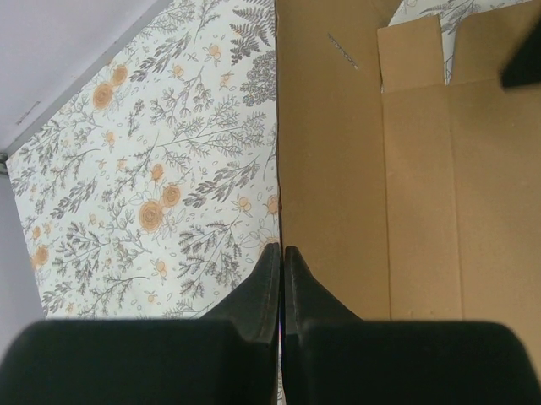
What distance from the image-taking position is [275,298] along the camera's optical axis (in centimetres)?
9.2

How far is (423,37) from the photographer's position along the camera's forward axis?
328 millimetres

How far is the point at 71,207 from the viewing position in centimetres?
54.0

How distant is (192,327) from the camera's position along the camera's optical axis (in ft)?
0.112

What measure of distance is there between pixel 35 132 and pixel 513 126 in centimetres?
65.7

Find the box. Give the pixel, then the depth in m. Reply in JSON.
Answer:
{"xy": [521, 210], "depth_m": 0.282}

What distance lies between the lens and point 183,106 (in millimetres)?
460

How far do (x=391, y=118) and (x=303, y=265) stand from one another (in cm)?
25.9

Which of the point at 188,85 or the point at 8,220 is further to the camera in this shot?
the point at 8,220

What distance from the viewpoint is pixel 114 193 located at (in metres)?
0.502

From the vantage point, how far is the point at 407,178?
0.321m

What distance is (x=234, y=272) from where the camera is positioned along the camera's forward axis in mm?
403

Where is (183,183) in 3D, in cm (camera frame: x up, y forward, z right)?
(2.3, 44.9, -10.6)

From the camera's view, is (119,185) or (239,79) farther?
(119,185)

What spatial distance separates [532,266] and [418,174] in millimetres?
116

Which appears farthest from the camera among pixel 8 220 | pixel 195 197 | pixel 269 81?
pixel 8 220

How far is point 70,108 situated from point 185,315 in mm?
367

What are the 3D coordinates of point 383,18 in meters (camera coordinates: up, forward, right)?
(0.180, 0.349, 0.110)
